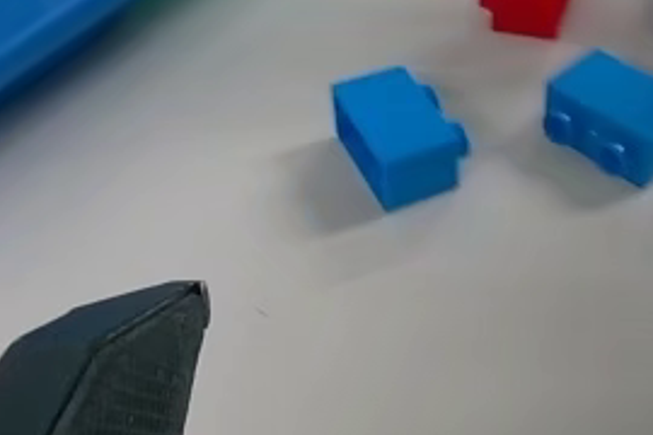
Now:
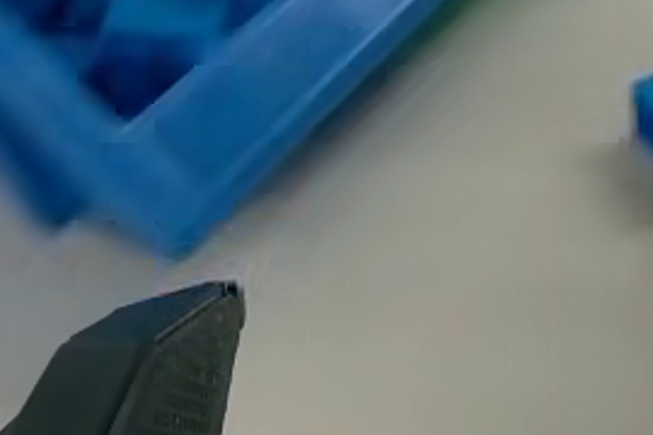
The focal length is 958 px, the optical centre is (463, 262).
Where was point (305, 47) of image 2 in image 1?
out of view
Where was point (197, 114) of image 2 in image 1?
out of view
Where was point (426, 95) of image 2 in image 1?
[141, 73]
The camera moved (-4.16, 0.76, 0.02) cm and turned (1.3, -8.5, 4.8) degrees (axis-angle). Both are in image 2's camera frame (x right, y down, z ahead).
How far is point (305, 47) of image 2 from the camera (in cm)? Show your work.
Match in image 1: out of view, so can't triangulate
Depth ≈ 22.6 cm
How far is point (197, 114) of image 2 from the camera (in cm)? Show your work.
Match in image 1: out of view, so can't triangulate
Depth ≈ 20.9 cm
